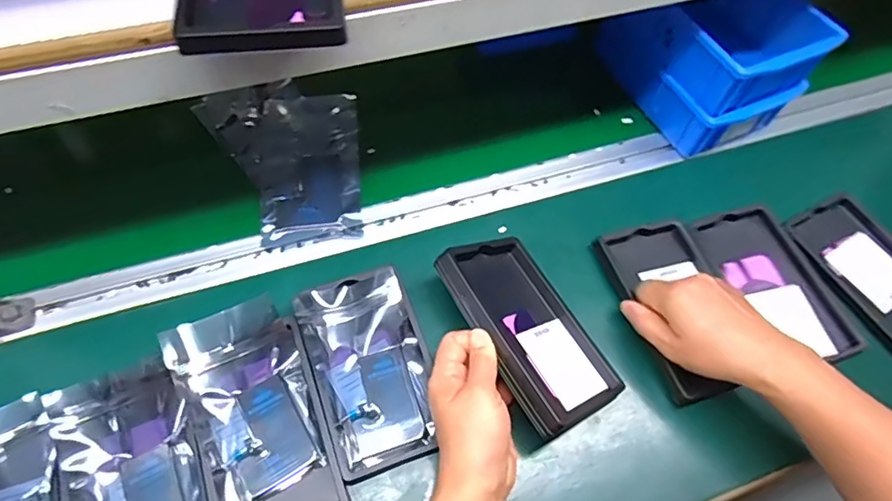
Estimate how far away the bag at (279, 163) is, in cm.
54.8
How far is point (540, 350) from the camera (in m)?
0.43
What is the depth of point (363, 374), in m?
0.43
